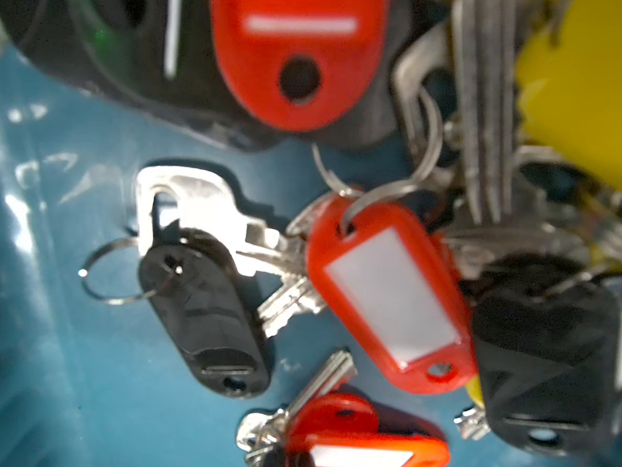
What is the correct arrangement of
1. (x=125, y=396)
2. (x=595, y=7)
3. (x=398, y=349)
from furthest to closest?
1. (x=125, y=396)
2. (x=398, y=349)
3. (x=595, y=7)

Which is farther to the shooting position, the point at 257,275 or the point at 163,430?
the point at 163,430

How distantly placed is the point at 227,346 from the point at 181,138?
43mm

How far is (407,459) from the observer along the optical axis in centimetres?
9.6

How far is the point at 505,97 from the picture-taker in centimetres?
5.0

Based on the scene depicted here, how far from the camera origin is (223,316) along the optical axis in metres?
0.08

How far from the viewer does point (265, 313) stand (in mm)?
80

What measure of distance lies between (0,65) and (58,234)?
0.100 ft

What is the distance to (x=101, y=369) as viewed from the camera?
0.10 metres

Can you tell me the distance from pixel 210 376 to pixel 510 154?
0.07 metres

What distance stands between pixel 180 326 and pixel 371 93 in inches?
2.32

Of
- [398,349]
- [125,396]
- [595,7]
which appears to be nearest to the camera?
[595,7]

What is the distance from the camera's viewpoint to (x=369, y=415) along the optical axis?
9.3 centimetres

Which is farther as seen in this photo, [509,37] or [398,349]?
[398,349]

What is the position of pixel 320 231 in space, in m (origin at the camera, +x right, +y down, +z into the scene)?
(0.002, 0.000, 0.064)

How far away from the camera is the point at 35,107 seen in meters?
0.06

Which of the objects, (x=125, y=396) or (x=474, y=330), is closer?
(x=474, y=330)

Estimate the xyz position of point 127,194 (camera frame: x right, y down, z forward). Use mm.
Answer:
(-35, -7, 69)

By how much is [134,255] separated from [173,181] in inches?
0.81

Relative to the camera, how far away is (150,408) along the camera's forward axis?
10.3cm

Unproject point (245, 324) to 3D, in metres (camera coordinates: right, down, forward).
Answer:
(-0.014, 0.019, 0.076)

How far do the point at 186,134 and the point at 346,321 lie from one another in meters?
0.04

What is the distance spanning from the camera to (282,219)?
0.07m
